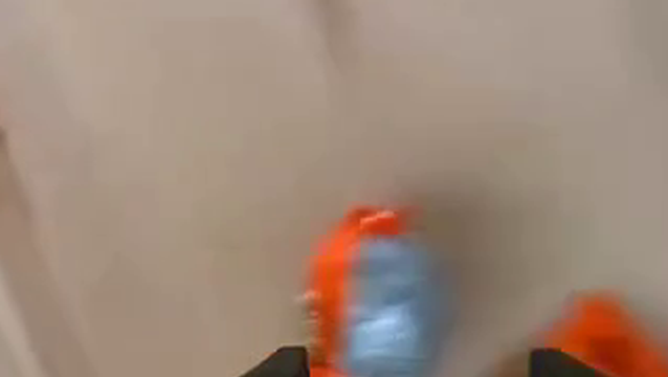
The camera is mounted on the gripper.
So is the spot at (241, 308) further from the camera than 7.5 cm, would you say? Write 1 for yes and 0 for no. 1
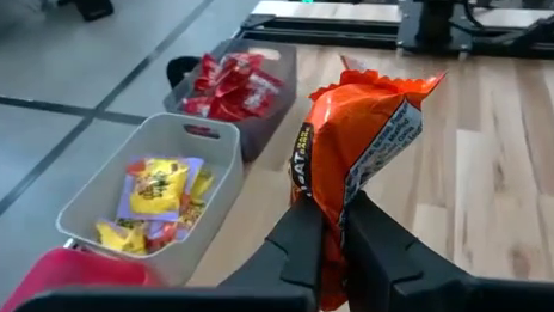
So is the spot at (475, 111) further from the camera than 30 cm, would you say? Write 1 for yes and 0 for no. 1
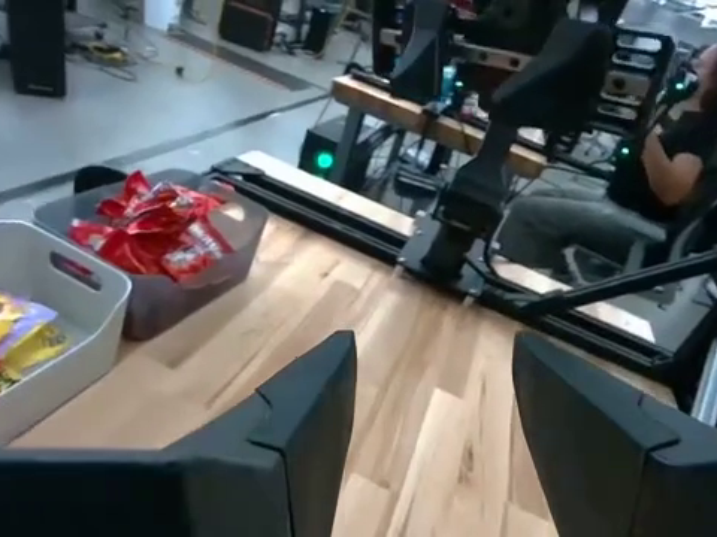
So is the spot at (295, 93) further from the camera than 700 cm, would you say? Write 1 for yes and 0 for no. 0
